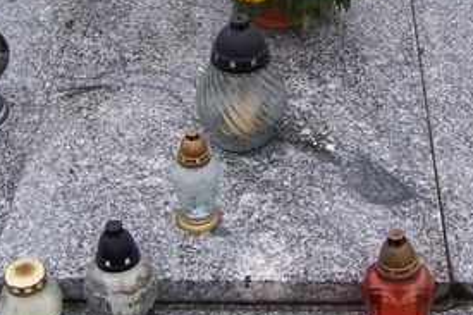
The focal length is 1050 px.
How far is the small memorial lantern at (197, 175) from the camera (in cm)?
188.4
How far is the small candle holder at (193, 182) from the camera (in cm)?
188.4
